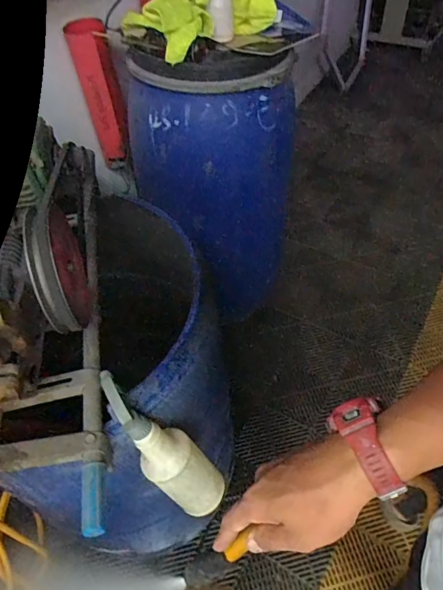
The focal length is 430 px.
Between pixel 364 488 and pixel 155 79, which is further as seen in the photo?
pixel 155 79

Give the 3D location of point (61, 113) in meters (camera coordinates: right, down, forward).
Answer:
(-0.477, -0.544, 1.283)

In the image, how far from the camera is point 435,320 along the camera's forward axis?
5.585 ft

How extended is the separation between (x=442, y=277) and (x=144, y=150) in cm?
134.0

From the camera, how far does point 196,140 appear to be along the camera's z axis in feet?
3.534

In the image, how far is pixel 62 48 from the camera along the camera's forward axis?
1.130 metres

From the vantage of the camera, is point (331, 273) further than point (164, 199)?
Yes

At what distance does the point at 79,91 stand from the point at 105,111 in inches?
3.64

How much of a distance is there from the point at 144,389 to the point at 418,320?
1.409m

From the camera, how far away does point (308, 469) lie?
1.158ft

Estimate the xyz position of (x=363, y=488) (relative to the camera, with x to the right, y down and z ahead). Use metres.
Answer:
(0.109, 0.148, 0.328)

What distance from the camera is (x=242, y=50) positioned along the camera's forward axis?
1033mm

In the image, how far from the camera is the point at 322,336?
65.37 inches

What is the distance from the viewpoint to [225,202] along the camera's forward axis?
1.233m

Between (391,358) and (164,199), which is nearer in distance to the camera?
(164,199)

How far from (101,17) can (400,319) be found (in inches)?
56.80

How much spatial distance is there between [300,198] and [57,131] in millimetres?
1190

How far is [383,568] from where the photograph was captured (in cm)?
117.6

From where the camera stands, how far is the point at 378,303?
173.3cm

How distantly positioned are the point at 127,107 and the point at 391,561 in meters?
1.454

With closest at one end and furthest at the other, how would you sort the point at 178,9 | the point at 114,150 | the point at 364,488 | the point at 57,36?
the point at 364,488 → the point at 178,9 → the point at 57,36 → the point at 114,150

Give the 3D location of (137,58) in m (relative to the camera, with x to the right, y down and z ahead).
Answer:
(-0.200, -0.562, 1.020)

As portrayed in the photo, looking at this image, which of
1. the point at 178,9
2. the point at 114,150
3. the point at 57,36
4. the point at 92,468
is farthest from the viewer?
the point at 114,150
